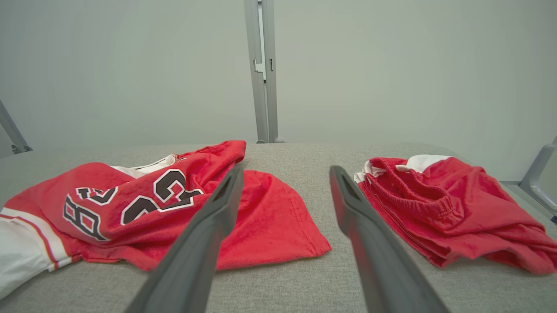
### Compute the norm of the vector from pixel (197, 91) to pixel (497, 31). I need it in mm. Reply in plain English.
That's roughly 891 mm.

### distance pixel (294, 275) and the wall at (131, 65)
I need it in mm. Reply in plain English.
Approximately 775 mm.

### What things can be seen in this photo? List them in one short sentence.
There are two red and white garments, a grey textured surface, a pale wall or panel, metal posts and two dark gripper fingers.

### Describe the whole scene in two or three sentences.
Two crumpled red and white garments lie on a grey textured surface, one on the left with lettering and numbers and one on the right. A plain pale wall or panel with a metal upright stands behind them. Two dark, blurry gripper fingers reach in from the bottom of the view.

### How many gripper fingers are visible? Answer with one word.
Two

